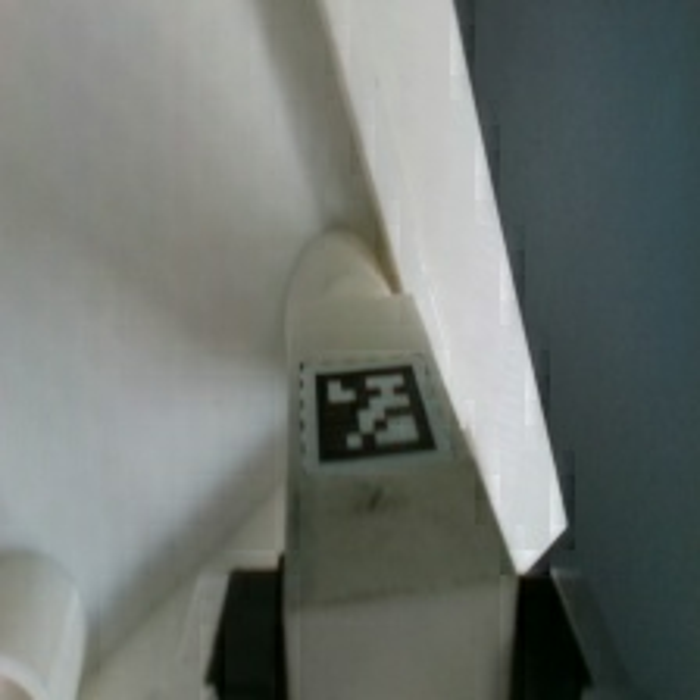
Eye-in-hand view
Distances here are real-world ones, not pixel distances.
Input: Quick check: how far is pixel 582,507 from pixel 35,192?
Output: I get 19.6 centimetres.
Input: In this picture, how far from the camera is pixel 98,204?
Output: 13.8 centimetres, roughly.
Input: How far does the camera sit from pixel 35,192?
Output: I'd estimate 13.5 centimetres.
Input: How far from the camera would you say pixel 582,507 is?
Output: It's roughly 19.6 centimetres from the lens.
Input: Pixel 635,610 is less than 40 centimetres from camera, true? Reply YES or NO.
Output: YES
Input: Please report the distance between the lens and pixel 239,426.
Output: 16.0 centimetres or so.
